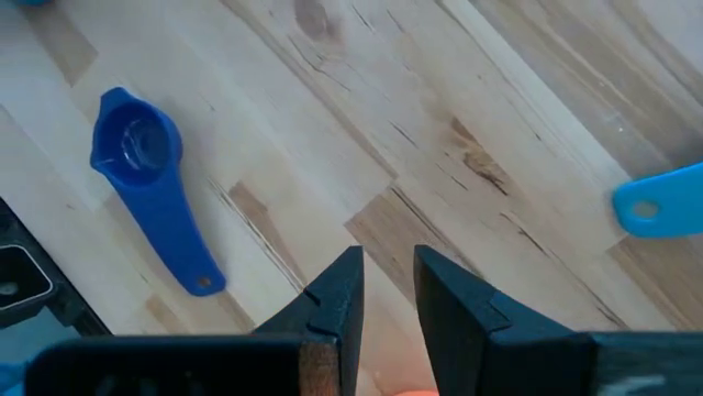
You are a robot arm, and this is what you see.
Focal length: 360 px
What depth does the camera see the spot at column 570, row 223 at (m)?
roughly 0.190 m
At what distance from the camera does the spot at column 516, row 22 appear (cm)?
roughly 18.4 cm
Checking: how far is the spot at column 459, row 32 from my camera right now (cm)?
roughly 19.0 cm
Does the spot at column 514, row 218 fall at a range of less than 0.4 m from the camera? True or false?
true
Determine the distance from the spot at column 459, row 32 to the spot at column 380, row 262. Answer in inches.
roughly 5.3 in
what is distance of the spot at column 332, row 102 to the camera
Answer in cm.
roughly 20.7 cm
